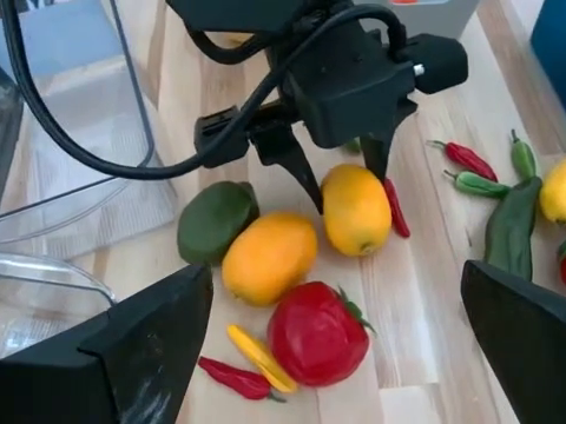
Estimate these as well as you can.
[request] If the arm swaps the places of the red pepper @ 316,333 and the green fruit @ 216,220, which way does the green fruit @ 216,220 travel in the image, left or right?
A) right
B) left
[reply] A
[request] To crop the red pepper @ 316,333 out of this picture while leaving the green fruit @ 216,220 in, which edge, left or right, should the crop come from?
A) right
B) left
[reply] A
